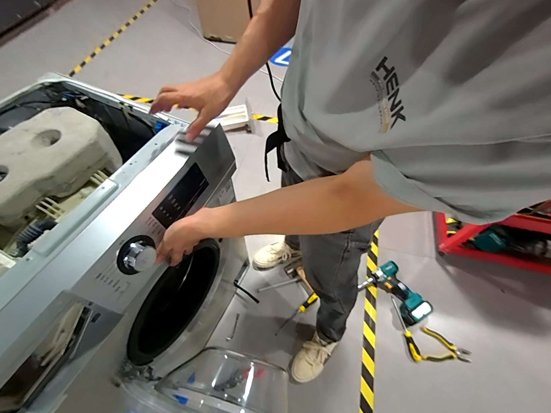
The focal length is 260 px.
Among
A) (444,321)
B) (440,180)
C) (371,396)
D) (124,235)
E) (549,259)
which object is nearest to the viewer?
(440,180)

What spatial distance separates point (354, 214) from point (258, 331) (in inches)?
36.59

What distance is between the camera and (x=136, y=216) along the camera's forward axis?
41.3cm

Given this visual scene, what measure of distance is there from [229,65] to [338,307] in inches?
28.21

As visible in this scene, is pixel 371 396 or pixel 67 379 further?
pixel 371 396

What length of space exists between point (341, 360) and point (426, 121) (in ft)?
3.642

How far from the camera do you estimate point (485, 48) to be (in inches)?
5.33

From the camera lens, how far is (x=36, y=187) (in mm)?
511

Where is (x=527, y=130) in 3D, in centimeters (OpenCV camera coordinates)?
(11.7, -3.6, 12.2)

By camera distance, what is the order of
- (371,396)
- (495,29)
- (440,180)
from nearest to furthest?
(495,29), (440,180), (371,396)

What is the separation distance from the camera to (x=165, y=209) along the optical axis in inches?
17.99

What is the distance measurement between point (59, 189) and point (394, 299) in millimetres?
1221

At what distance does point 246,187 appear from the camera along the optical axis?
1.701m

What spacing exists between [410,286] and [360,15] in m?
1.210

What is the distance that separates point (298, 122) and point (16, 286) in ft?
1.532

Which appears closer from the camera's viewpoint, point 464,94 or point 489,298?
point 464,94

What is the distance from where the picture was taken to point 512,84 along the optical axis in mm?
123

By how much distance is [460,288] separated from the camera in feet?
4.001

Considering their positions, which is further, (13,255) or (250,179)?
(250,179)

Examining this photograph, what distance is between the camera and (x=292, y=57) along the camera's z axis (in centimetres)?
38.1

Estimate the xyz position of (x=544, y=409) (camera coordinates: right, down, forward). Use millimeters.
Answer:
(1015, 768, 983)

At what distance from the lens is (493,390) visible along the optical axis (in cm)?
99.2

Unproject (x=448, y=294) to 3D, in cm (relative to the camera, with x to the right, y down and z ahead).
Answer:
(77.1, 39.4, 116.0)
